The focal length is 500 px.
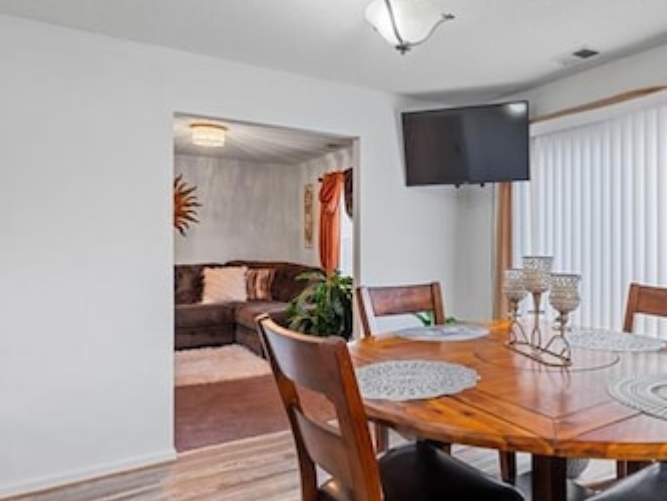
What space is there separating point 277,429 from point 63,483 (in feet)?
3.50

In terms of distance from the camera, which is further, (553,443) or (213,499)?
(213,499)

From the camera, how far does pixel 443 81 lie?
3.32 m

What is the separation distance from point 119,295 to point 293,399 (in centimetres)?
200

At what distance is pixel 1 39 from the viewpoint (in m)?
2.79

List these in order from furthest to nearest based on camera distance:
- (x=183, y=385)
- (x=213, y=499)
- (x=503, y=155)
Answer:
1. (x=183, y=385)
2. (x=503, y=155)
3. (x=213, y=499)

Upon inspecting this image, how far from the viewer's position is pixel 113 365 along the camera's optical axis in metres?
3.00

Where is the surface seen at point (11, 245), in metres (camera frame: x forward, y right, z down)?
(2.82, -1.46, -0.03)

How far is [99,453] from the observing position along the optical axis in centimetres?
296

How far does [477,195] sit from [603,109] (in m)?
1.32

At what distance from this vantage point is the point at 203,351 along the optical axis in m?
5.63

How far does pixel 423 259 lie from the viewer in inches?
151

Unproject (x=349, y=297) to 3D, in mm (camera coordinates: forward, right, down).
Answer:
(4790, 214, 434)

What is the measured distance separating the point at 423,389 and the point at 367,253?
244 cm

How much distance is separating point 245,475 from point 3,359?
1257 millimetres

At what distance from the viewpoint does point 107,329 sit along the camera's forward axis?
299 cm

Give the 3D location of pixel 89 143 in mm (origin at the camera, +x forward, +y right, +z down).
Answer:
(2929, -1180, -554)

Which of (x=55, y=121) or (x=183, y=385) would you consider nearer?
(x=55, y=121)

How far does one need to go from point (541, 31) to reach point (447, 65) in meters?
0.72

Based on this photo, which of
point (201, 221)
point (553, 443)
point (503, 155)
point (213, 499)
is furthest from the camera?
point (201, 221)

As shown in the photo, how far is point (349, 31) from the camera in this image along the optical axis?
2.58 meters

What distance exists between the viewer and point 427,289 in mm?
2262

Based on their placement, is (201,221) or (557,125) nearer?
(557,125)
